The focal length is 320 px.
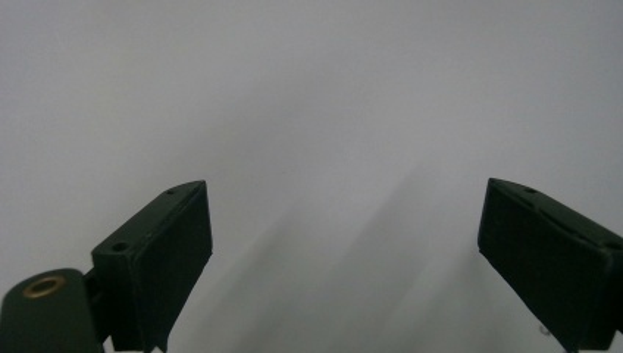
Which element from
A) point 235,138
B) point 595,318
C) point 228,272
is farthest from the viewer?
point 235,138

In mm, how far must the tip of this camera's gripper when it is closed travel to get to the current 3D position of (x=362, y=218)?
24

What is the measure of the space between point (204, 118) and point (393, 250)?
0.11 meters

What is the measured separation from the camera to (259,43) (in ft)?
0.60

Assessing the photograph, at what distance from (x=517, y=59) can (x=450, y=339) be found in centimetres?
14.0

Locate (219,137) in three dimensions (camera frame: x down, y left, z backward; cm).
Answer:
(-1.9, 4.5, -15.6)

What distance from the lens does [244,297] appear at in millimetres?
122

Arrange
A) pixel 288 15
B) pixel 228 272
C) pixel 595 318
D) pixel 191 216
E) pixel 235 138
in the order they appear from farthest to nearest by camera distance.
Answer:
pixel 288 15 → pixel 235 138 → pixel 228 272 → pixel 191 216 → pixel 595 318

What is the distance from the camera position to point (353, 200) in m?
0.14

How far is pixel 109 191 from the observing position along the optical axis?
0.15m

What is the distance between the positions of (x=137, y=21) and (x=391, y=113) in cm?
17.0

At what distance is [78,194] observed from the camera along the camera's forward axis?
14.8 centimetres

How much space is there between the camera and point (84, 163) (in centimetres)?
15.6

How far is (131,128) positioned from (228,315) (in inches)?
4.22

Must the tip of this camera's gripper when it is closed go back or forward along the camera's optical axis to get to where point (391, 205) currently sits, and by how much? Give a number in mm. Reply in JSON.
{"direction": "forward", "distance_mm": 21}

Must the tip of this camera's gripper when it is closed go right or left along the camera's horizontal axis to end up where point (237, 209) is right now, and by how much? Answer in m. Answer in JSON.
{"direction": "left", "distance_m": 0.042}

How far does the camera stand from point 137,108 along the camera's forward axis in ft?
0.55

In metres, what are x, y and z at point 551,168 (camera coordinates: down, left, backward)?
(-0.004, -0.103, -0.136)

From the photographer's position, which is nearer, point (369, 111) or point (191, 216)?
point (191, 216)

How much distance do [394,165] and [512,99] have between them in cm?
6.8

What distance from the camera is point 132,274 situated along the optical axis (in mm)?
62

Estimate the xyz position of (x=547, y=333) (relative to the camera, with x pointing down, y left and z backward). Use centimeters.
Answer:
(5.4, -8.1, -10.8)

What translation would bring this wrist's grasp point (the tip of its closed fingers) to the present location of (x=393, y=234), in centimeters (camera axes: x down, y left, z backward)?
(1.6, -2.3, -1.5)

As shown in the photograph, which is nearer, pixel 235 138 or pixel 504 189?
pixel 504 189

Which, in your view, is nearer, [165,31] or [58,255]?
[58,255]

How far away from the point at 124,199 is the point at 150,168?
0.059 feet

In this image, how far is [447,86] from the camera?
0.16 m
